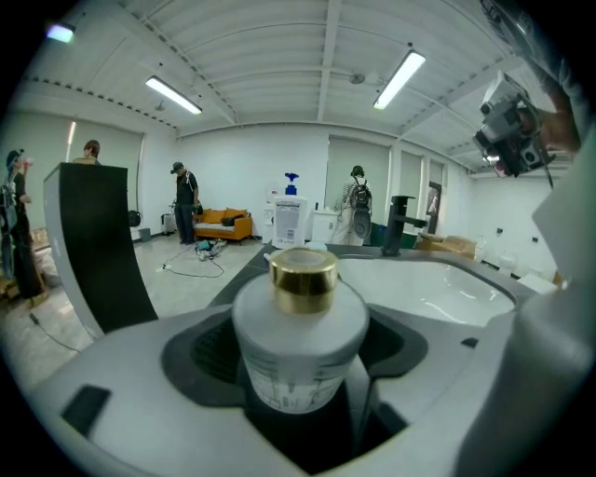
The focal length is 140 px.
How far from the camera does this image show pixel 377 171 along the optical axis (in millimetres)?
2865

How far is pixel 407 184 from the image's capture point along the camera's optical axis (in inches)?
112.43

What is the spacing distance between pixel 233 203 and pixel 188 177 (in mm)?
1126

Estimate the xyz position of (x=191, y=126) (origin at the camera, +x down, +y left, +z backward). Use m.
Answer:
(-2.816, 2.693, -2.412)

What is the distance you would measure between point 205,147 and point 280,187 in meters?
2.230

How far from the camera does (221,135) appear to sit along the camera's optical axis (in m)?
2.646

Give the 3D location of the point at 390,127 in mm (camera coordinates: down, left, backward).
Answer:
(-2454, -1997, -2270)

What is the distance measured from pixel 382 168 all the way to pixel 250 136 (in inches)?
123.46

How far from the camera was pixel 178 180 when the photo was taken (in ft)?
6.685

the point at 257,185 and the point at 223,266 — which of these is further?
the point at 257,185

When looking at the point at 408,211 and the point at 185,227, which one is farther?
the point at 408,211

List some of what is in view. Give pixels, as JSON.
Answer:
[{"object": "gold-capped bottle", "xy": [301, 320]}]

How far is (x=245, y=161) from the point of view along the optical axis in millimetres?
2795

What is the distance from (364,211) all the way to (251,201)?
2320 mm

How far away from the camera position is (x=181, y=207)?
2.164 m

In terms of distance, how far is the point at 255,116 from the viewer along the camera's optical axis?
2.394 m

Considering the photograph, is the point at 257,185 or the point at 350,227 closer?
the point at 350,227

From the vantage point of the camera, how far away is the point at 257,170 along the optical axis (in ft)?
9.324
